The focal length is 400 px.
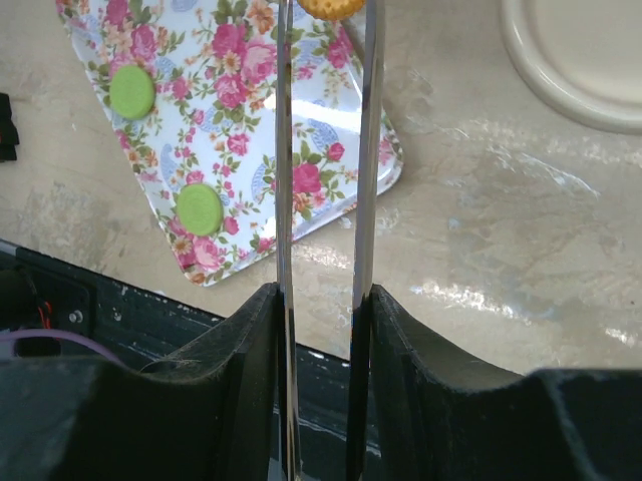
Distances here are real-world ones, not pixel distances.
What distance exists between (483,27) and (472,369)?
238 millimetres

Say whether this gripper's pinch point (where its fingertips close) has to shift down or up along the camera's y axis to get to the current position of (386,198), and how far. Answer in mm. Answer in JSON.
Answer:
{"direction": "up", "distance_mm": 51}

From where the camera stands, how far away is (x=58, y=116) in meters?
0.389

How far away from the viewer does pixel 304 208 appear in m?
0.300

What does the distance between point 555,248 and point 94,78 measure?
39.0 cm

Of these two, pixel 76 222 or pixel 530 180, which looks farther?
pixel 76 222

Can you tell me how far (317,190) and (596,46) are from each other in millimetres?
189

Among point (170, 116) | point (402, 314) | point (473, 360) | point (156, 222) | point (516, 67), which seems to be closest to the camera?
point (473, 360)

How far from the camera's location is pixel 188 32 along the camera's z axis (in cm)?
31.2

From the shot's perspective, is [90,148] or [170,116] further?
[90,148]

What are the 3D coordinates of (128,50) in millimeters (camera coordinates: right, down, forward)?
(-173, -170, 338)

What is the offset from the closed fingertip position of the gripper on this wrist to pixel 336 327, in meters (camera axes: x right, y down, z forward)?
(0.007, 0.045, 0.161)

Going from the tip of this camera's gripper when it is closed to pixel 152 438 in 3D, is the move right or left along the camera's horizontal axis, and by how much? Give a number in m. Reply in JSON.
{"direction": "left", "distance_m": 0.019}

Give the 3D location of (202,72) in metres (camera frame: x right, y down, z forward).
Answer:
(-0.101, -0.139, 0.313)

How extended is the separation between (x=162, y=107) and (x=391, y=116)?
0.199 m

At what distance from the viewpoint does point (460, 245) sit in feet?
0.867

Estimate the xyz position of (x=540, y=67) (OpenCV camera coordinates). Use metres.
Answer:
(0.123, -0.105, 0.228)

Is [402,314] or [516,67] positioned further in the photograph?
[516,67]

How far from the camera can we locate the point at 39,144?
406mm

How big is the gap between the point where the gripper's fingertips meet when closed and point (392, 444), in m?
0.067

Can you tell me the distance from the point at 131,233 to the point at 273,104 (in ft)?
0.636

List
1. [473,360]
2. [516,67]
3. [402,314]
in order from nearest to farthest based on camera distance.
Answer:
1. [473,360]
2. [402,314]
3. [516,67]

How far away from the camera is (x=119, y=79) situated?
335 mm

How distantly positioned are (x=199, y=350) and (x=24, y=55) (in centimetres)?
46.6

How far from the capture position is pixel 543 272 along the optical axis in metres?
0.248

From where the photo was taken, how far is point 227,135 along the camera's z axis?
314 mm

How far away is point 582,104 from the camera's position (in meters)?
0.223
